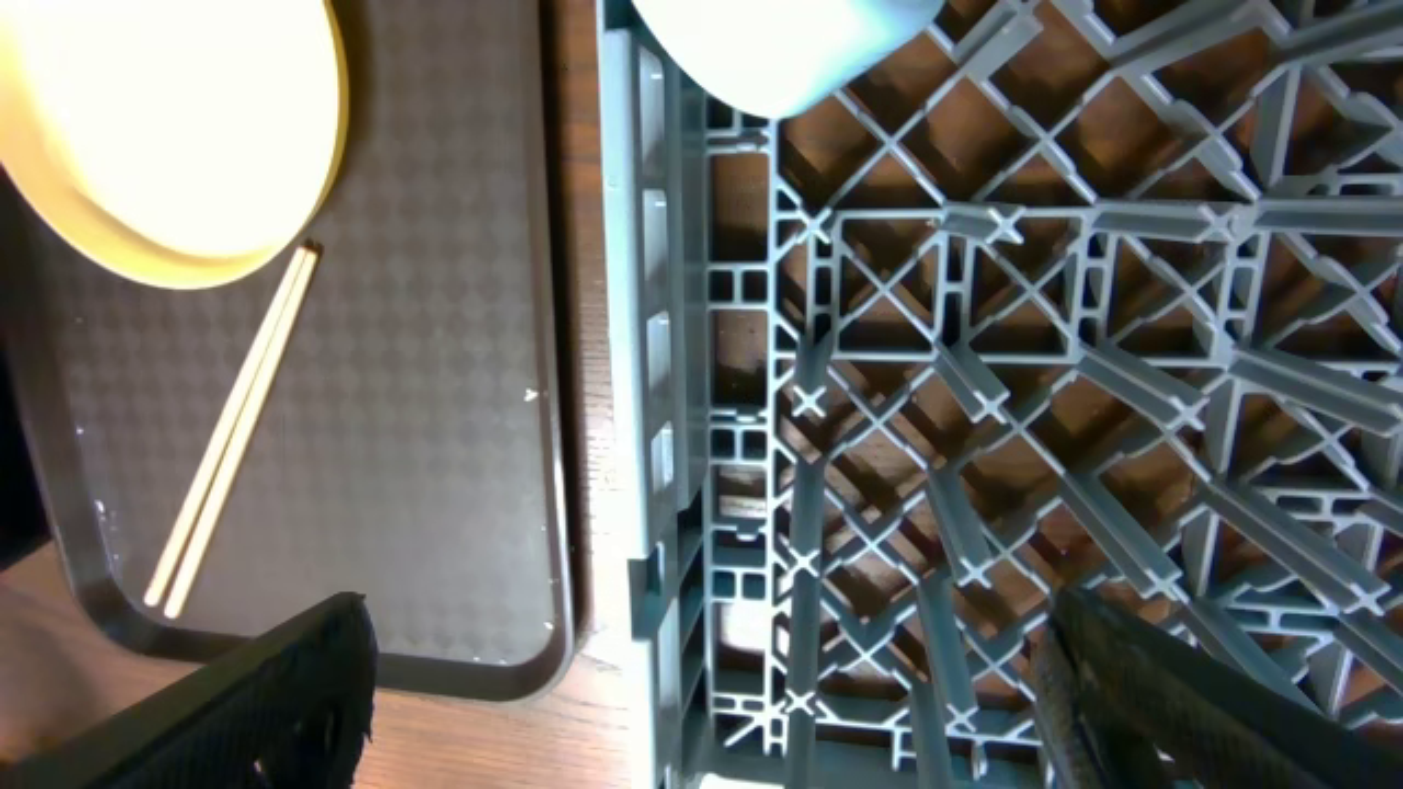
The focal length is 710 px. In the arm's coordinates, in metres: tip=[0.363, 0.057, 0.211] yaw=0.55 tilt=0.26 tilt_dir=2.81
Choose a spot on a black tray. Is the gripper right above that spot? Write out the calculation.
Black tray: pixel (397, 502)
Spot straight below the gripper: (782, 366)
Gap right in the picture ~ -0.192 m
Gap up in the picture ~ -0.082 m
Picture right, in the arm's axes = (cos(yaw), sin(yaw)) = (cos(0.55), sin(0.55)) = (0.853, 0.523)
Picture up, in the arm's axes = (-sin(yaw), cos(yaw)) = (-0.523, 0.853)
Move = gap right * picture right + gap up * picture up = -0.192 * (0.853, 0.523) + (-0.082) * (-0.523, 0.853) = (-0.121, -0.170) m
Target = tip + move = (0.363, 0.057) + (-0.121, -0.170) = (0.242, -0.113) m
Distance to move = sqrt((-0.121)**2 + (-0.170)**2) = 0.209 m
Lined up (within 0.02 m)? 0.209 >= 0.02, so no
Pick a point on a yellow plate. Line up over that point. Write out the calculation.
Yellow plate: pixel (172, 97)
Spot straight below the gripper: (782, 366)
Gap right in the picture ~ -0.281 m
Gap up in the picture ~ 0.112 m
Picture right, in the arm's axes = (cos(yaw), sin(yaw)) = (cos(0.55), sin(0.55)) = (0.853, 0.523)
Picture up, in the arm's axes = (-sin(yaw), cos(yaw)) = (-0.523, 0.853)
Move = gap right * picture right + gap up * picture up = -0.281 * (0.853, 0.523) + 0.112 * (-0.523, 0.853) = (-0.298, -0.051) m
Target = tip + move = (0.363, 0.057) + (-0.298, -0.051) = (0.065, 0.006) m
Distance to move = sqrt((-0.298)**2 + (-0.051)**2) = 0.302 m
Lined up before moving (within 0.02 m)? 0.302 >= 0.02, so no
